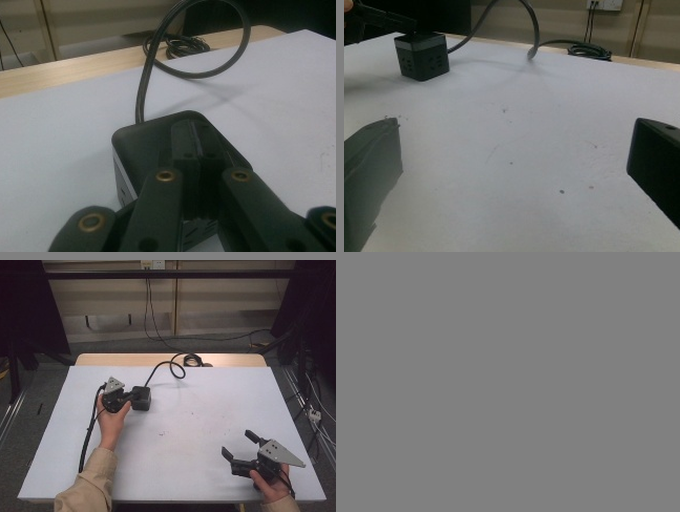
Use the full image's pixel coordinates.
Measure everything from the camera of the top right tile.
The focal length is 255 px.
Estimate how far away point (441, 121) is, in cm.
27.0
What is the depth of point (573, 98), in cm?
30.1
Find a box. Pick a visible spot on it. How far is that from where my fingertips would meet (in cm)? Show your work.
Where the fingertips would meet: pixel (510, 126), depth: about 11.2 cm
Box: pixel (421, 54), depth: about 35.1 cm
Ahead = object depth - fingertip depth = 35.1 - 11.2 = 23.9 cm
Right of the fingertips: about -10.4 cm
Down from the fingertips: about -8.6 cm
Distance = sqrt(ahead^2 + right^2 + down^2) = sqrt(23.9^2 + (-10.4)^2 + (-8.6)^2) = 27.4 cm
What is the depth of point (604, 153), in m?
0.214
